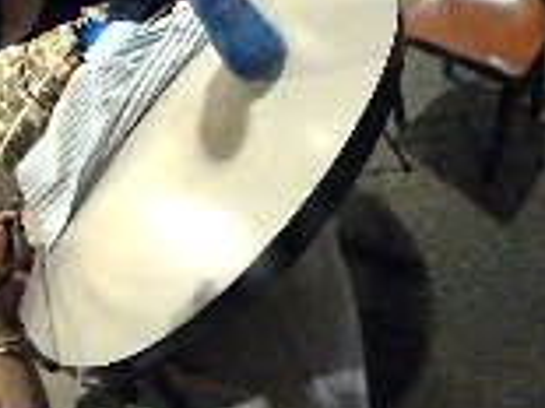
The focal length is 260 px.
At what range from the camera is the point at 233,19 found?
178 mm

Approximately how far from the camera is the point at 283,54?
0.184 m

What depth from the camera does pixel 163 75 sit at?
274 millimetres

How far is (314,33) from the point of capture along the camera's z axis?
176mm

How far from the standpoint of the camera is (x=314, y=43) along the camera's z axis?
0.553 ft

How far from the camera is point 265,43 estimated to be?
18.2 cm

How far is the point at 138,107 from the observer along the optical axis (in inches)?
10.66
